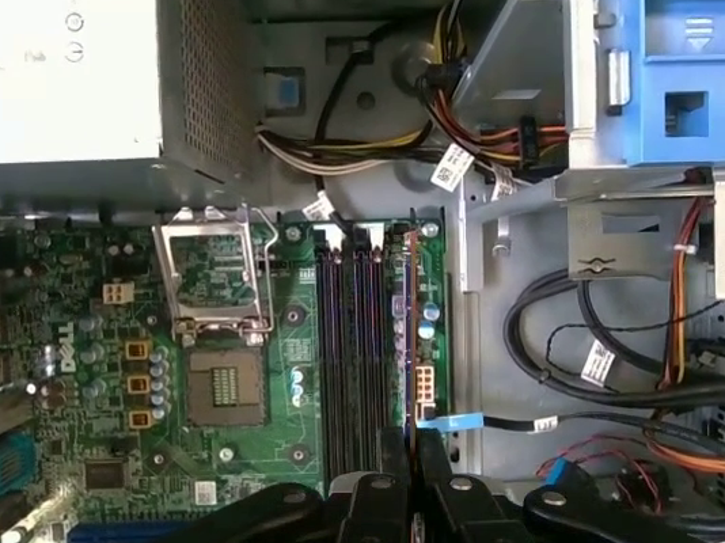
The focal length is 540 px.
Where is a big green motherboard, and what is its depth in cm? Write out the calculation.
Position in the image: (159, 428)
Edges: (34, 411), (448, 377)
Size in the image = sqrt((448 - 34)^2 + (411 - 377)^2) = 415 px
Actual size ≈ 22.4 cm
Distance from the camera = focal length * actual size / size in the image = 540 * 22.4 / 415 = 29.1 cm
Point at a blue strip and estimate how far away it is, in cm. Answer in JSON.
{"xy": [470, 421], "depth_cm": 27.4}
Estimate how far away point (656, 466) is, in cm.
27.3
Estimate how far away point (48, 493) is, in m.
0.289
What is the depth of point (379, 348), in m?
0.280
